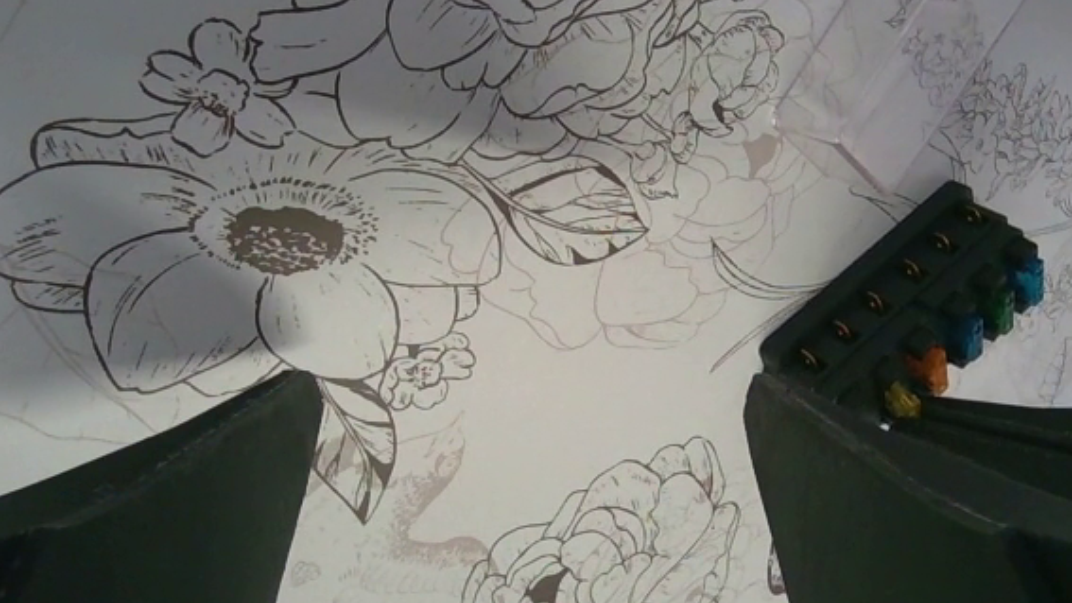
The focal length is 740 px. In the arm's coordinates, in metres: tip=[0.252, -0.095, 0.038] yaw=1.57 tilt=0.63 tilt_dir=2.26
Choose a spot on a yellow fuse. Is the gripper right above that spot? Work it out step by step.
Yellow fuse: at (904, 403)
Spot straight below the gripper: (439, 312)
Gap right in the image ≈ 0.136 m
Gap up in the image ≈ -0.052 m
Image right, in the arm's axes = (cos(yaw), sin(yaw)) = (cos(1.57), sin(1.57)) = (0.001, 1.000)
Image up, in the arm's axes = (-sin(yaw), cos(yaw)) = (-1.000, 0.001)
Move = gap right * image right + gap up * image up = 0.136 * (0.001, 1.000) + (-0.052) * (-1.000, 0.001) = (0.052, 0.136) m
New position = tip + move = (0.252, -0.095) + (0.052, 0.136) = (0.304, 0.041) m
Distance to move = sqrt(0.052^2 + 0.136^2) = 0.146 m
Lined up (within 0.02 m)? 0.146 >= 0.02, so no
